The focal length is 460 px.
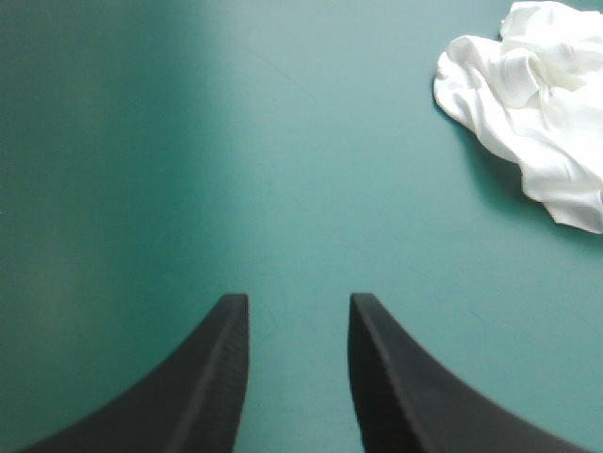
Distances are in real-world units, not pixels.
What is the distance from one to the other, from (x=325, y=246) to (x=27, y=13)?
1.491 ft

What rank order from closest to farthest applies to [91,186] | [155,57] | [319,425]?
[319,425] → [91,186] → [155,57]

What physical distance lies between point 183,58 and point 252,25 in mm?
101

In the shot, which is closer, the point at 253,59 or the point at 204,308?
the point at 204,308

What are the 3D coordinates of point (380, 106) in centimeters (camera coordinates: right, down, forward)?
(8.3, -9.8, 46.9)

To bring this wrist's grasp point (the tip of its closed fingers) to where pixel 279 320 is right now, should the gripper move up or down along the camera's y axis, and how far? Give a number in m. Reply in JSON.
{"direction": "down", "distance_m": 0.048}

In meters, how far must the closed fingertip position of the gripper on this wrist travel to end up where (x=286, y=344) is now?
0.194

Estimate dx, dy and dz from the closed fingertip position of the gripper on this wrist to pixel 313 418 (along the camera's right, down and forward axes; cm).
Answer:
(0.8, 9.5, 15.7)

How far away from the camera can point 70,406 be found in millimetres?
273

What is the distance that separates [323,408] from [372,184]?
0.621 feet

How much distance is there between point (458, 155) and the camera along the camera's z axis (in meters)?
0.429

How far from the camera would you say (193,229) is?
0.358m

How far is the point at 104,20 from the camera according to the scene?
0.540m

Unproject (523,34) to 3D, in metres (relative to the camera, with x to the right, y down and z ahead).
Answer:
(0.217, -0.162, 0.452)

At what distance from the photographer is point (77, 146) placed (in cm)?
40.8

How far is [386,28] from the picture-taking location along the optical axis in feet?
1.850

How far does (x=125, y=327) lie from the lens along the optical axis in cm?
30.6

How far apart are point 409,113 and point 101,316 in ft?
1.080

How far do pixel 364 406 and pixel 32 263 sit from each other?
30.6 centimetres

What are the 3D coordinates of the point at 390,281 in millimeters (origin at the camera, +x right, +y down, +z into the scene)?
(67, 57, 339)

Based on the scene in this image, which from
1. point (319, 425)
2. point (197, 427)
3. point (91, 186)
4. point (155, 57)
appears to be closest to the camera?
point (197, 427)

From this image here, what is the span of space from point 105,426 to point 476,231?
0.352 m

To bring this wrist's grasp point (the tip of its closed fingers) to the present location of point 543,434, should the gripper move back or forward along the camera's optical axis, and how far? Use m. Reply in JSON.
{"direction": "back", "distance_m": 0.057}

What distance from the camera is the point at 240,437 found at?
0.879 ft

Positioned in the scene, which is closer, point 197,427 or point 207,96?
point 197,427

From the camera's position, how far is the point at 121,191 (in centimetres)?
37.9

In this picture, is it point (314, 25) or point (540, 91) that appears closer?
point (540, 91)
